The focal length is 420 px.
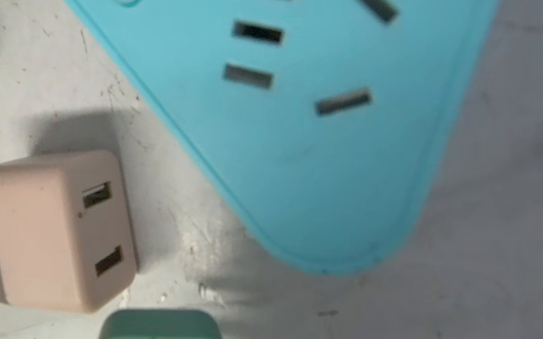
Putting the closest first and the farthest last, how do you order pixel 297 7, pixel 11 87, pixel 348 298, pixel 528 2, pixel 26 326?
pixel 297 7, pixel 528 2, pixel 348 298, pixel 11 87, pixel 26 326

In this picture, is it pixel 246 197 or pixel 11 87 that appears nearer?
pixel 246 197

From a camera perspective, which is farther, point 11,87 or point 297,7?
point 11,87

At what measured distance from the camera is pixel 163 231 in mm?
123

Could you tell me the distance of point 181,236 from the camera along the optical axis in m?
0.122

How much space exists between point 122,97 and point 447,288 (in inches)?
3.53

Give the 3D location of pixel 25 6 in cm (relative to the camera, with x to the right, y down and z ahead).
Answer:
(-8.1, -5.1, 12.3)

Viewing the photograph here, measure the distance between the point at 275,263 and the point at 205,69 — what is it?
0.198ft

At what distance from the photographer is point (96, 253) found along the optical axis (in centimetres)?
11.1

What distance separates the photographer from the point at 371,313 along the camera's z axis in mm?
107

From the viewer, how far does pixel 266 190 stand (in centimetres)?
7.1

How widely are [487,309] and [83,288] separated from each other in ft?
0.295

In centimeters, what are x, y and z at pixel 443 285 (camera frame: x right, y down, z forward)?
(3.2, 2.2, 10.1)

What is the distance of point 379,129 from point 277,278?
0.194 feet

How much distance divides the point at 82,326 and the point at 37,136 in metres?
0.066

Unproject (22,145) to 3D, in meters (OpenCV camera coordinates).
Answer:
(-0.089, -0.008, 0.137)

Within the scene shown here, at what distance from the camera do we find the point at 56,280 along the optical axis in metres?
0.108

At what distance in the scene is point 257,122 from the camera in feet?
0.222

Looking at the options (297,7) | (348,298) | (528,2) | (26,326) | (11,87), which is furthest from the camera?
(26,326)

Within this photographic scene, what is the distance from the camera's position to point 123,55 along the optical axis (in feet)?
0.221

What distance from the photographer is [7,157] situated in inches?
5.54

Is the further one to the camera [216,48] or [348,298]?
[348,298]

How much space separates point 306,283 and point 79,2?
0.080 meters
